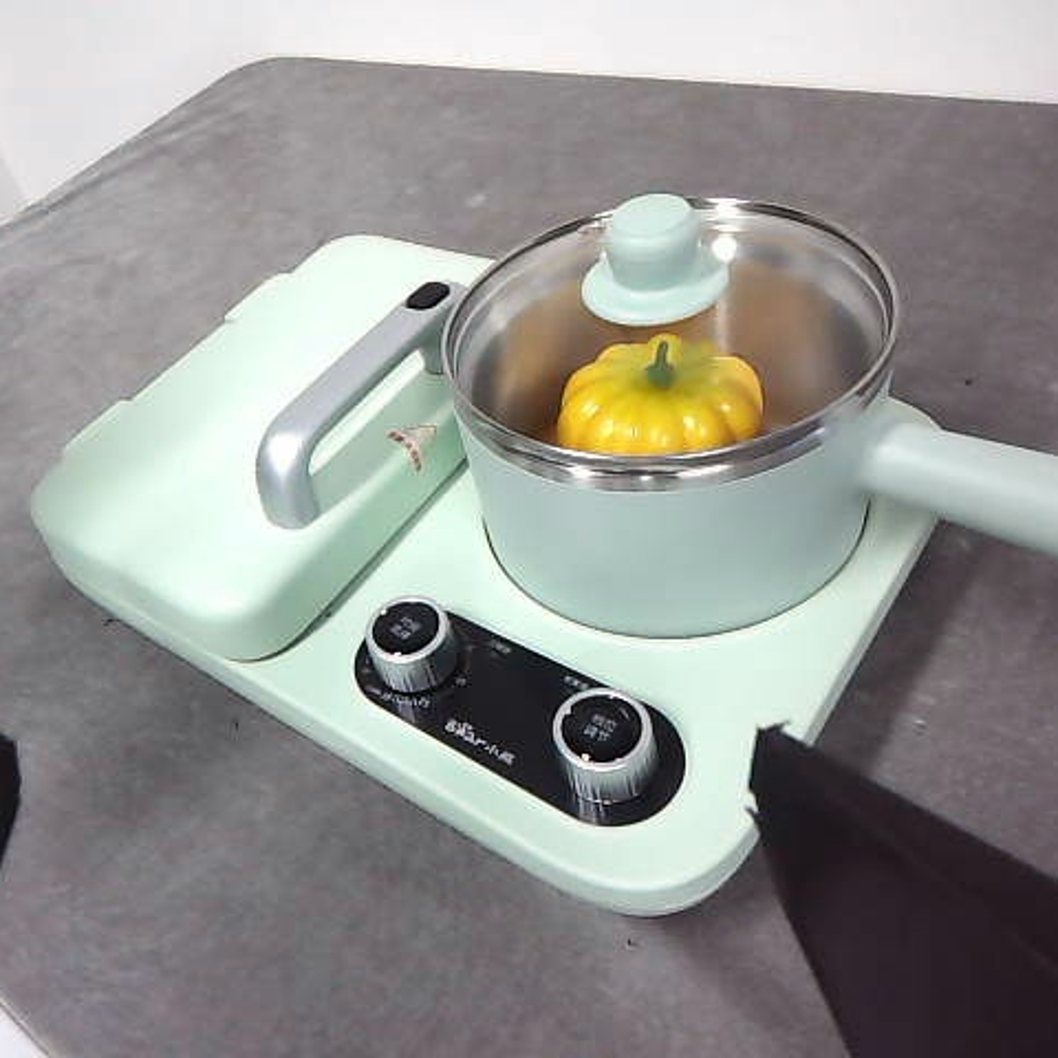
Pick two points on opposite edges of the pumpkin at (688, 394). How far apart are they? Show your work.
Actual size ≈ 7.7 cm
Opposite edges: (563, 394), (763, 394)
Apparent size = 763 - 563 = 200 px
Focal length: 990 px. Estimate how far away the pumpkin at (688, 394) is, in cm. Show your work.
Distance from the camera = focal length · actual size / apparent size = 990 · 7.7 / 200 = 38.1 cm
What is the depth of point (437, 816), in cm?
36.9
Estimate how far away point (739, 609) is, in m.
0.36
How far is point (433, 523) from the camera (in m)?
0.45
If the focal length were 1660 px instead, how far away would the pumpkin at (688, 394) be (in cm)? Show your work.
Distance from the camera = focal length · actual size / apparent size = 1660 · 7.7 / 200 = 63.9 cm
